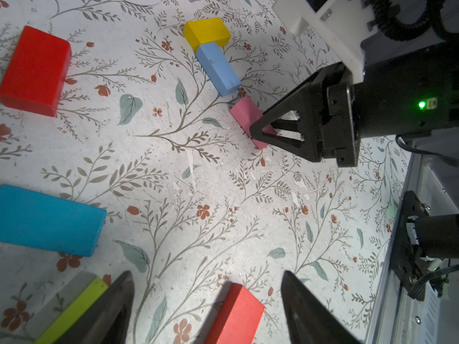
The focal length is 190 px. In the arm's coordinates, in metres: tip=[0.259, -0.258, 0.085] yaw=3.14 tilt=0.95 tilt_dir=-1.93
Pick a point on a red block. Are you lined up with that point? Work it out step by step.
Red block: at (236, 316)
Spot straight below the gripper: (167, 272)
Offset right in the image: about 0.054 m
Offset up in the image: about -0.030 m
Image right, in the arm's axes = (cos(yaw), sin(yaw)) = (cos(3.14), sin(3.14)) = (-1.000, 0.002)
Image up, in the arm's axes = (-sin(yaw), cos(yaw)) = (-0.002, -1.000)
Move = offset right * image right + offset up * image up = 0.054 * (-1.000, 0.002) + (-0.030) * (-0.002, -1.000) = (-0.054, 0.030) m
Target = tip + move = (0.259, -0.258) + (-0.054, 0.030) = (0.205, -0.228) m
Length of the move = sqrt((-0.054)^2 + 0.030^2) = 0.062 m
Lined up (within 0.02 m)? 0.062 >= 0.02, so no
